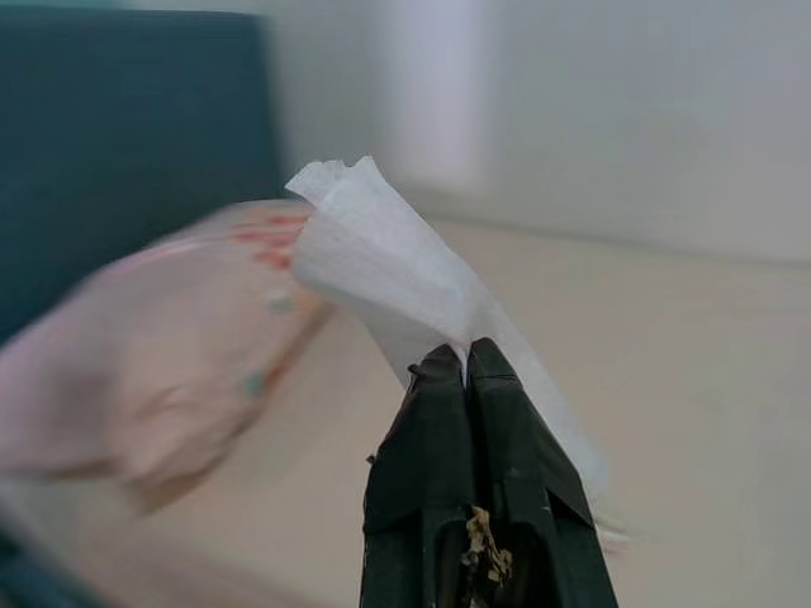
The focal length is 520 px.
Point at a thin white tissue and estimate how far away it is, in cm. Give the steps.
Location: (368, 252)
Edges: (399, 377), (490, 294)
Size in pixels = √((490 − 399)² + (377 − 294)²) = 123 px
Real size ≈ 2.8 cm
Distance from the camera = focal length × real size ÷ size in pixels = 520 × 2.8 ÷ 123 = 11.8 cm
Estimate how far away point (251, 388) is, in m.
0.628
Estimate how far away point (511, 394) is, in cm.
8.0
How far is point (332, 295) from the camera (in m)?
0.118
